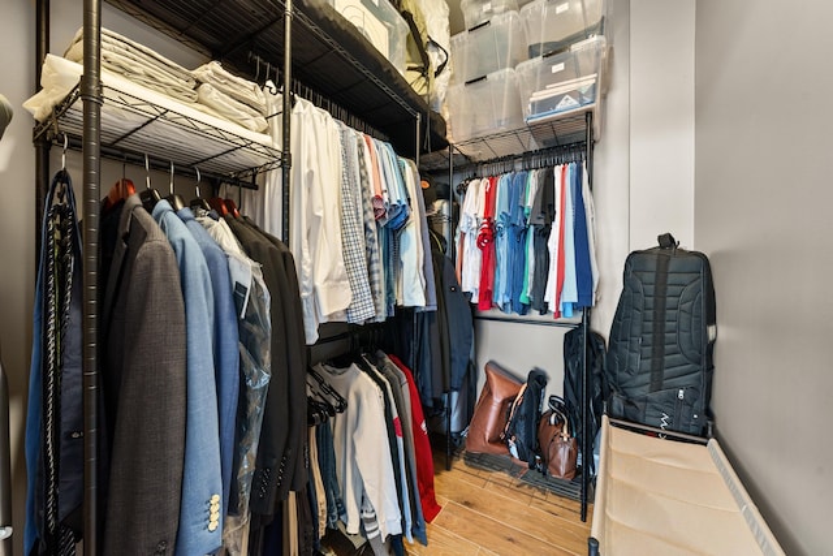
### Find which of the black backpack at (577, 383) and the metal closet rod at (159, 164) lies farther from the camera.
The black backpack.

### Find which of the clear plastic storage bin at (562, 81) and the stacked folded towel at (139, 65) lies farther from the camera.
The clear plastic storage bin.

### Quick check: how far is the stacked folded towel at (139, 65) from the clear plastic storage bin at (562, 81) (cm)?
Around 155.8 cm.

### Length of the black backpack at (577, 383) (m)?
Around 0.731 m.

